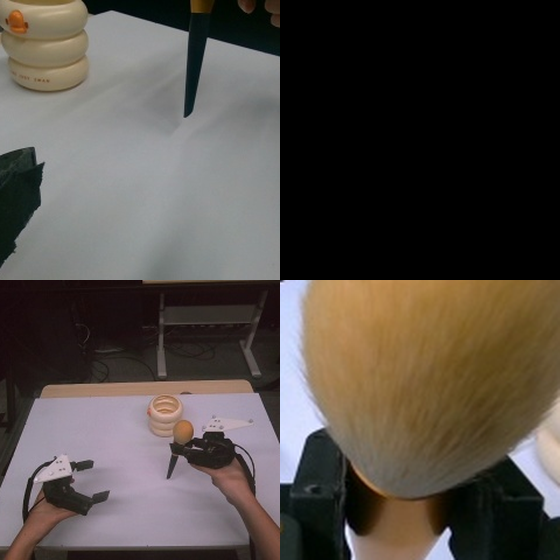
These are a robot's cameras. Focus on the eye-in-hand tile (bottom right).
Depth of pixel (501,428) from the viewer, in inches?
About 2.5 inches.

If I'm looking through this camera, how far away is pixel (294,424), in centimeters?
About 33.6 centimeters.

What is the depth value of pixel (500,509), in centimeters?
About 7.5 centimeters.

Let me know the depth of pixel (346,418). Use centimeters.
About 6.4 centimeters.

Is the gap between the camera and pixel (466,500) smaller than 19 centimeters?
Yep.

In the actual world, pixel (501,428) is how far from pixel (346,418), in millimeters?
About 23 millimeters.

